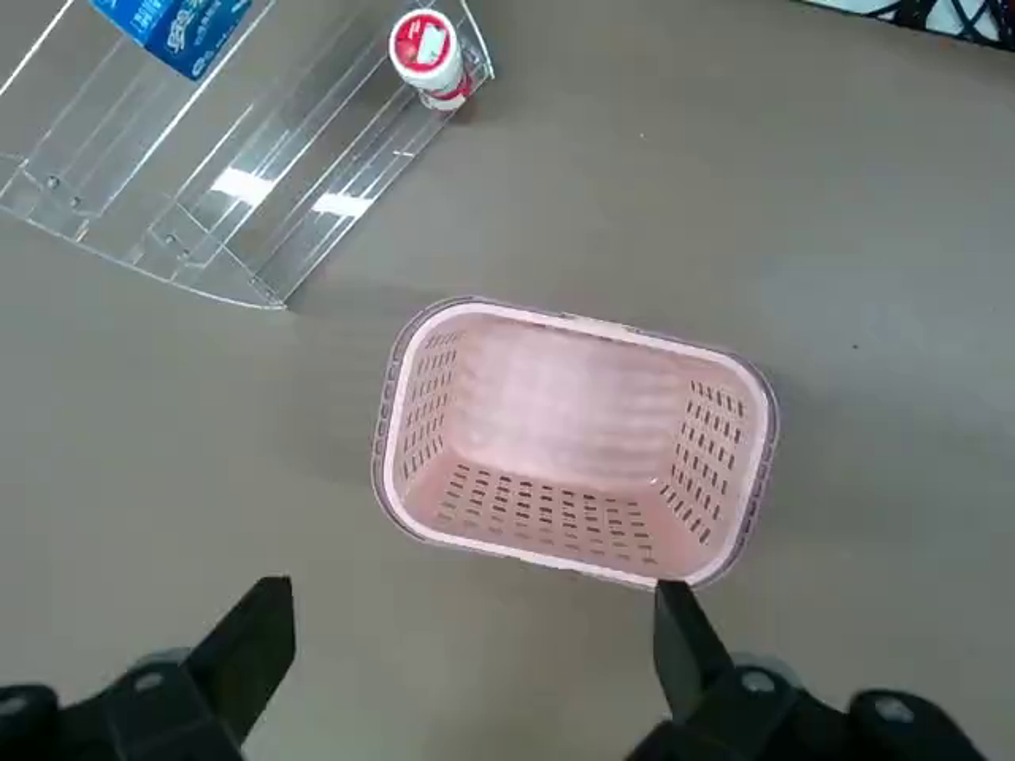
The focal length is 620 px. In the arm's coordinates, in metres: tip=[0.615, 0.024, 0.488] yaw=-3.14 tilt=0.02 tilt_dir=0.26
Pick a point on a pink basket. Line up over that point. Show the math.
Pink basket: pixel (540, 508)
Going straight down, the gripper lands at: (521, 376)
Error right in the picture: about 0.019 m
Error up in the picture: about -0.119 m
Picture right, in the arm's axes = (cos(yaw), sin(yaw)) = (cos(-3.14), sin(-3.14)) = (-1.000, -0.002)
Picture up, in the arm's axes = (-sin(yaw), cos(yaw)) = (0.002, -1.000)
Move = error right * picture right + error up * picture up = 0.019 * (-1.000, -0.002) + (-0.119) * (0.002, -1.000) = (-0.019, 0.119) m
Goal = tip + move = (0.615, 0.024) + (-0.019, 0.119) = (0.596, 0.143) m
Length of the move = sqrt((-0.019)^2 + 0.119^2) = 0.121 m
Lined up already (within 0.02 m)? 0.121 >= 0.02, so no
